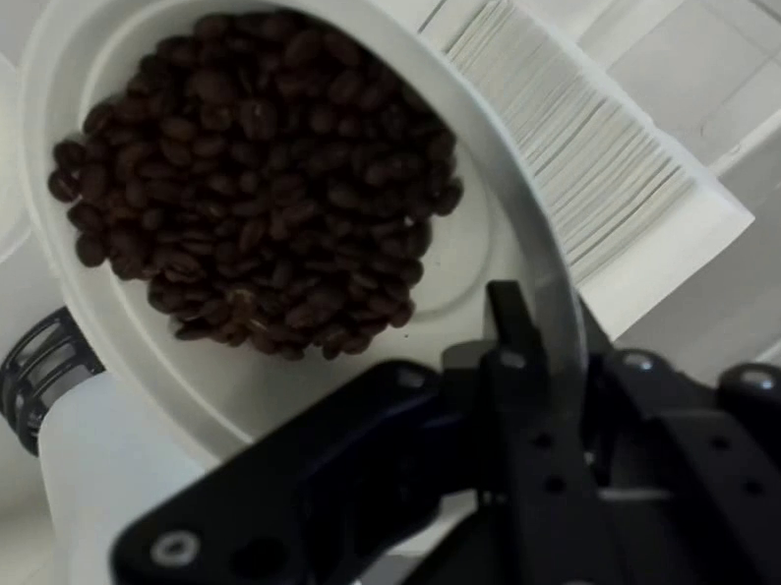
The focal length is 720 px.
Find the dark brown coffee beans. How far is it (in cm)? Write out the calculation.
Pixel: (256, 188)
Endpoints: (128, 80), (413, 303)
Size in pixels = √((413 - 128)² + (303 - 80)²) = 362 px
Physical size ≈ 9.0 cm
Distance from the camera = focal length × physical size / size in pixels = 720 × 9.0 / 362 = 17.9 cm
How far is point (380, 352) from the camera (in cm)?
20.9
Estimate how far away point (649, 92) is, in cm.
45.6
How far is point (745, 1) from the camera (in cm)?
43.1
